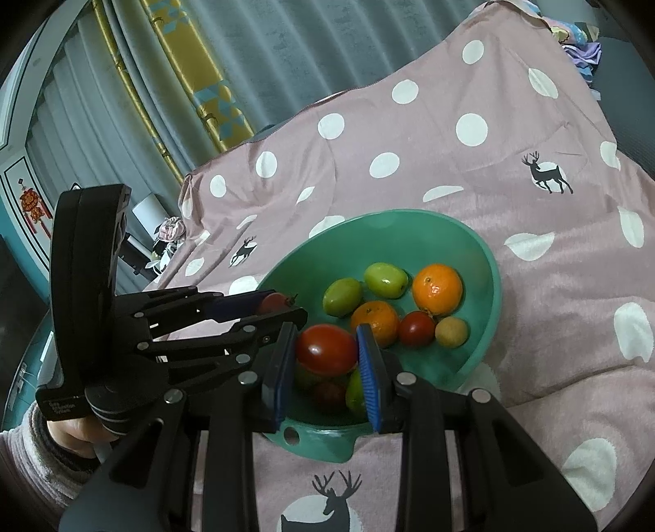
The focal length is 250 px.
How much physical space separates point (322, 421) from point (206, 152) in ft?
4.12

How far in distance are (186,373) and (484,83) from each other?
0.59m

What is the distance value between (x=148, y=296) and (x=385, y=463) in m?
0.21

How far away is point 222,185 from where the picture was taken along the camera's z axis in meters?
0.68

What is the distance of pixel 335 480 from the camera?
0.13 metres

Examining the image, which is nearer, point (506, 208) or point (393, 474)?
point (393, 474)

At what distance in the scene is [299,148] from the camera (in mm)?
580

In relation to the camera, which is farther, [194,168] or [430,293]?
[194,168]

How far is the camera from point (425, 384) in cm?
7.3

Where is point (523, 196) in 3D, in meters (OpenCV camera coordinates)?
(0.279, -0.102, 0.269)

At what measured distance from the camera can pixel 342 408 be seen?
6.78 inches

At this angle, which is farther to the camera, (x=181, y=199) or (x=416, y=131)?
(x=181, y=199)

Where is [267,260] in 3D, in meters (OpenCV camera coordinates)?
(-0.109, -0.014, 0.437)

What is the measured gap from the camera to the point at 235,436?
5.2 cm

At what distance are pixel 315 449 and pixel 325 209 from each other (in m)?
0.43

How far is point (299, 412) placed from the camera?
0.546 feet

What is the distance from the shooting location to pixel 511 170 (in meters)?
0.32

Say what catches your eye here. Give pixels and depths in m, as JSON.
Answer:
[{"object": "small yellow fruit", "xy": [451, 332], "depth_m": 0.175}, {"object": "small red tomato", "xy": [416, 328], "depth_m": 0.188}, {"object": "green bowl", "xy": [487, 262], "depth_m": 0.139}]
